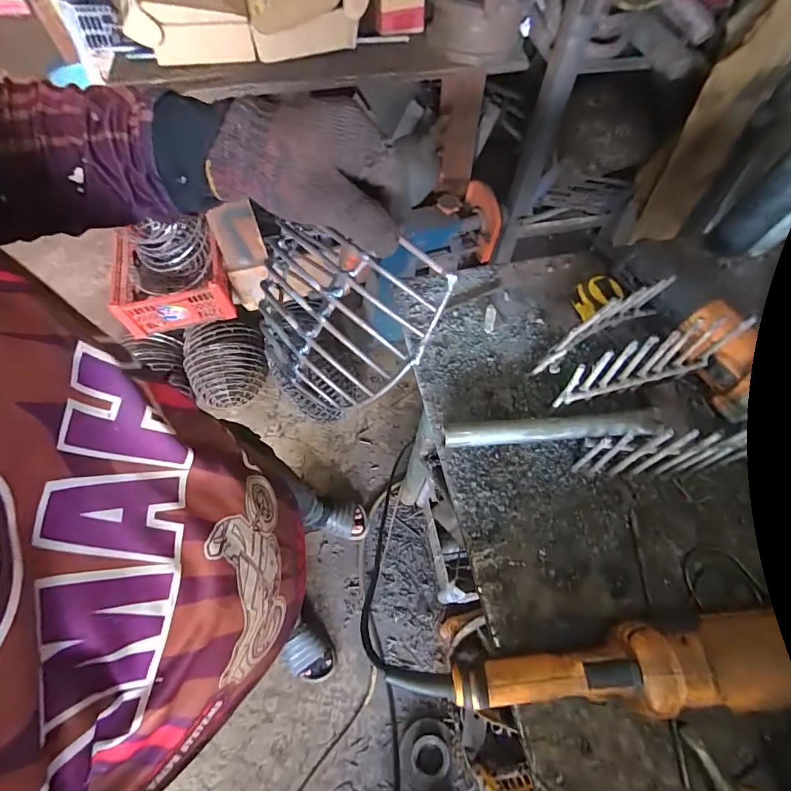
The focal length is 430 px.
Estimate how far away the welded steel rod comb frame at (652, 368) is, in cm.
39.4
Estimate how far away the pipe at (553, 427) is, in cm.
42.7
